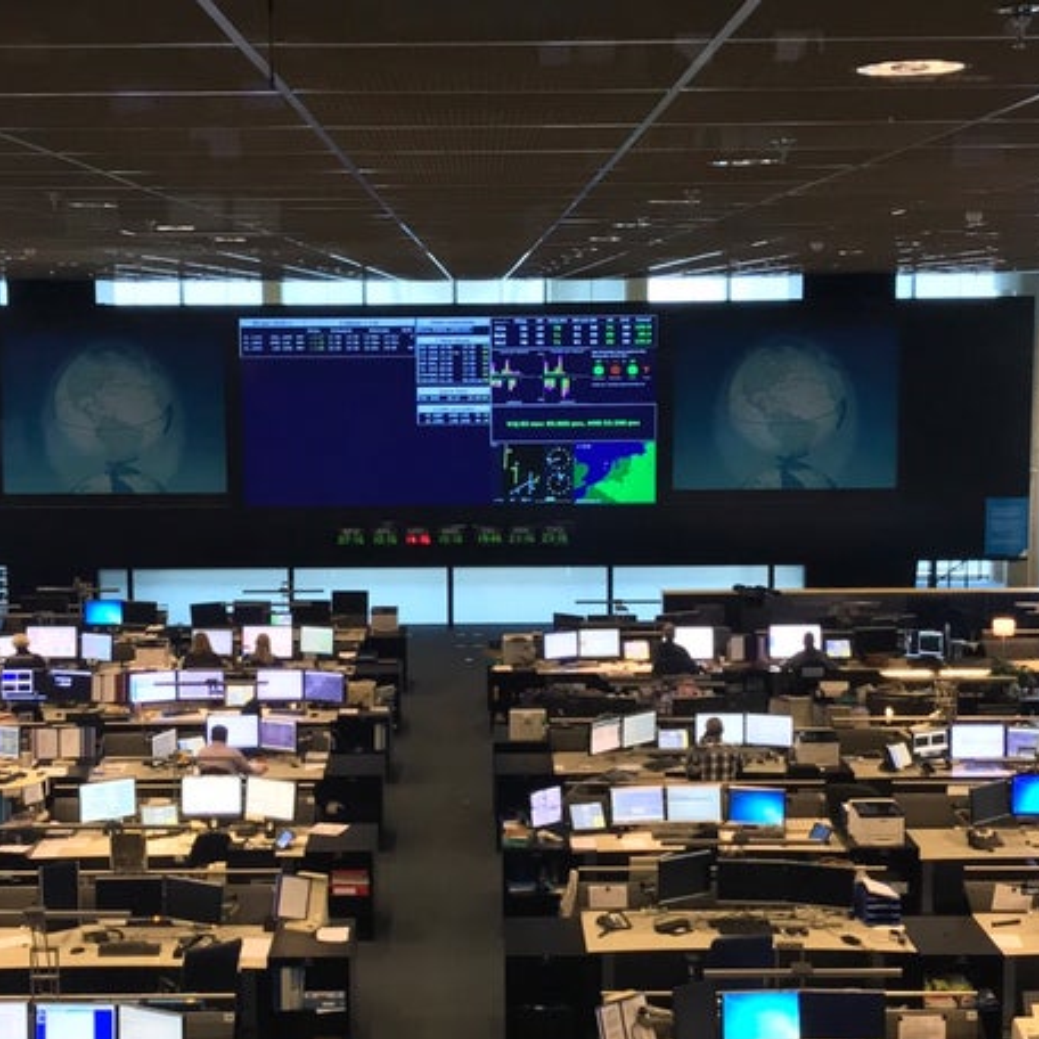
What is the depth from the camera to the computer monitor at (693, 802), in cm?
1103.9
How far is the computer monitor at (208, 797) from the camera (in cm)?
1122.7
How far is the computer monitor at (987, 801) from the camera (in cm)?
1111.7
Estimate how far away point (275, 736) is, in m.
13.039
